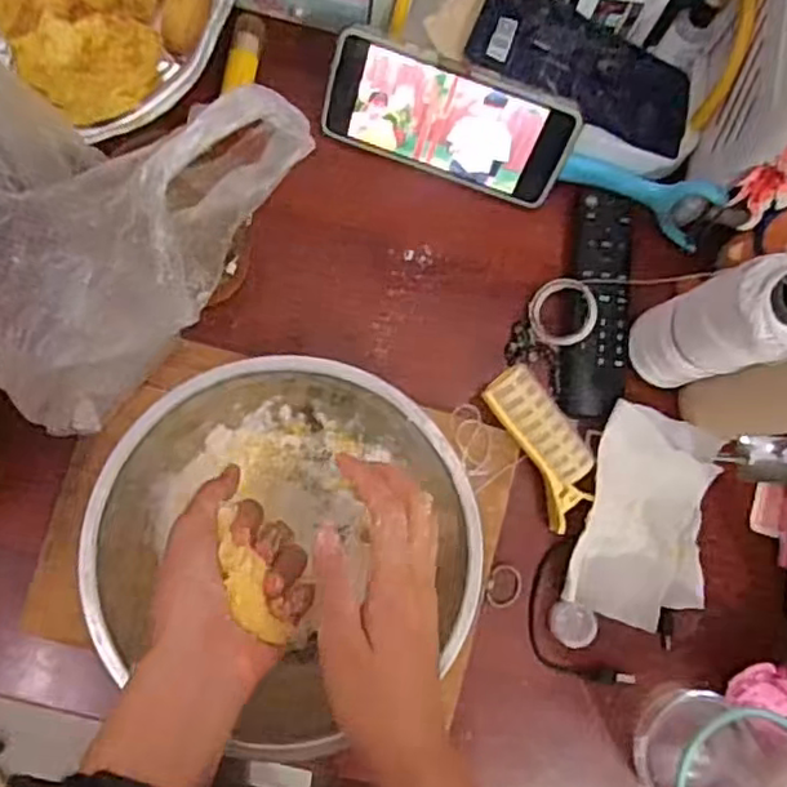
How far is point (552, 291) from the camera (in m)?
0.545
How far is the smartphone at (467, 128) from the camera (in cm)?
53.1
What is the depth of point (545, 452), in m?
0.514
